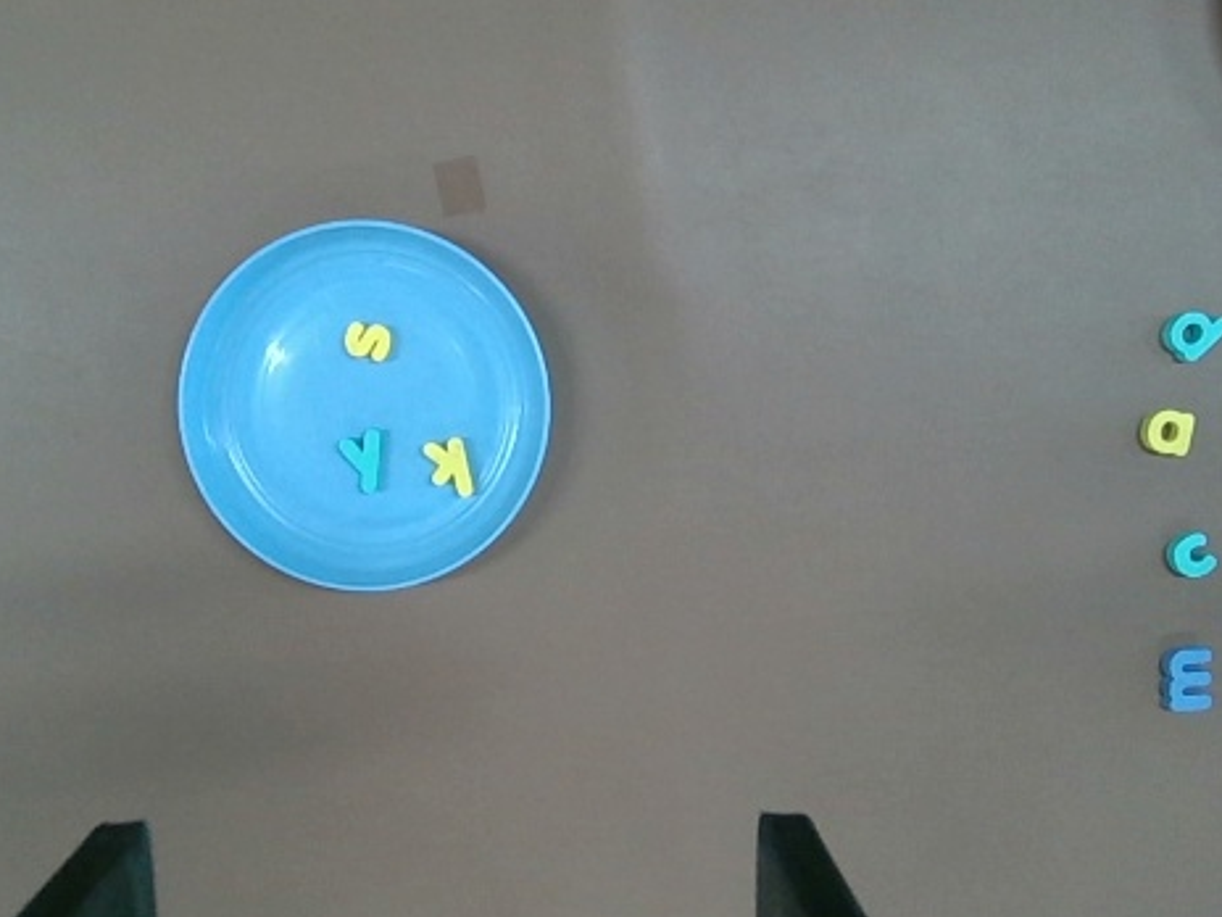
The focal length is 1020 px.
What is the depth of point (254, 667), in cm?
58.2
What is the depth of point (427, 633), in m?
0.581
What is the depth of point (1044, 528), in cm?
57.6
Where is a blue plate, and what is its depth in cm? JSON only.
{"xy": [319, 420], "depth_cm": 56.4}
